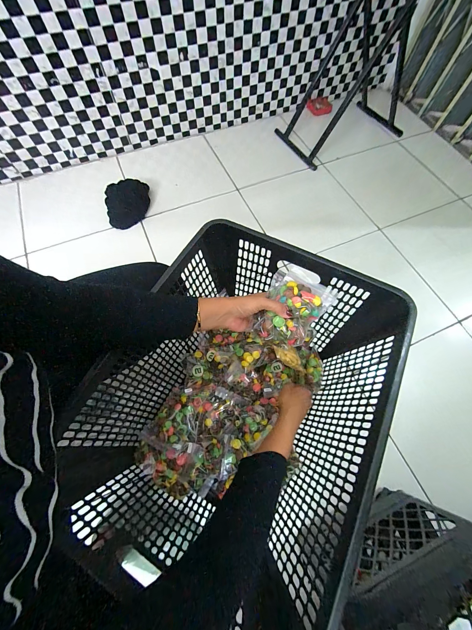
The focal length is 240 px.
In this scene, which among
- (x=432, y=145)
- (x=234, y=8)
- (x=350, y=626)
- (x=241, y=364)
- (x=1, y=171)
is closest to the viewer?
(x=350, y=626)

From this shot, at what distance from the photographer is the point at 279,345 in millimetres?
466

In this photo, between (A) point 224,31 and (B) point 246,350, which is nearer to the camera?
(B) point 246,350

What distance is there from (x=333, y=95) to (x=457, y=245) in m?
0.900

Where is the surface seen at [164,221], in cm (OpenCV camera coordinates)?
(-27.3, -35.3, 91.1)

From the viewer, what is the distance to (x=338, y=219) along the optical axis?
34.86 inches

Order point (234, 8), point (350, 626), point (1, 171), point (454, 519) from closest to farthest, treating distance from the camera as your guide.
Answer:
point (350, 626)
point (454, 519)
point (234, 8)
point (1, 171)

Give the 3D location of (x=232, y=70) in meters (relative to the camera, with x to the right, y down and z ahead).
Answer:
(-0.014, -0.925, 0.910)

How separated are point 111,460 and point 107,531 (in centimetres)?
13.2

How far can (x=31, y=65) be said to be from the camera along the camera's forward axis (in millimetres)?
713

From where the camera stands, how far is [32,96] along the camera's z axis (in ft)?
2.532

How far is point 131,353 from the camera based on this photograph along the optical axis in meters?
0.430

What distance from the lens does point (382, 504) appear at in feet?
1.595

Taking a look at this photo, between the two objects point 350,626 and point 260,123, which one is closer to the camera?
point 350,626

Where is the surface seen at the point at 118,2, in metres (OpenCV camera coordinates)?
(-0.332, -0.884, 0.681)

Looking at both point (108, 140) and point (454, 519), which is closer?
point (454, 519)

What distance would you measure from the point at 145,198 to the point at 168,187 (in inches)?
10.08

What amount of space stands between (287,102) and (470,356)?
4.054ft

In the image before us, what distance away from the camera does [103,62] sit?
77.0 centimetres

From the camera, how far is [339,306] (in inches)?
19.98

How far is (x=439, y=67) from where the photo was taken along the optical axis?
1.022 m

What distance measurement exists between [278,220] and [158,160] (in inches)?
24.23

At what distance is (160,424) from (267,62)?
4.390 ft
